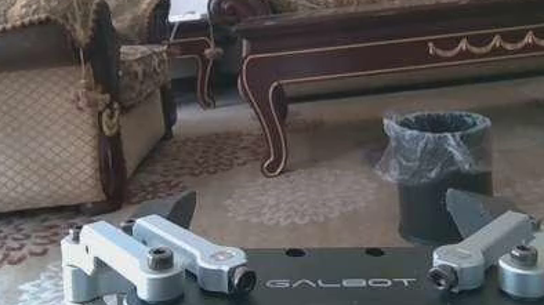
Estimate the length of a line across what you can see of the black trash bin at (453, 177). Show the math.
Physical size ≈ 21.7 cm
Edge pixels: (390, 179), (491, 177)
Size in the image = sqrt((491 - 390)^2 + (179 - 177)^2) = 101 px
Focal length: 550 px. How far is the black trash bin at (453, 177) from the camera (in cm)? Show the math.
Distance from the camera = focal length * physical size / size in the image = 550 * 21.7 / 101 = 118.2 cm
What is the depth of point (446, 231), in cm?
118.0
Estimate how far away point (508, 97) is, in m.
2.552
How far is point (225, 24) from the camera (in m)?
2.850
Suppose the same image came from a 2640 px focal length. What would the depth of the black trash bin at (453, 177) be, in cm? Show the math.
Distance from the camera = focal length * physical size / size in the image = 2640 * 21.7 / 101 = 567.2 cm
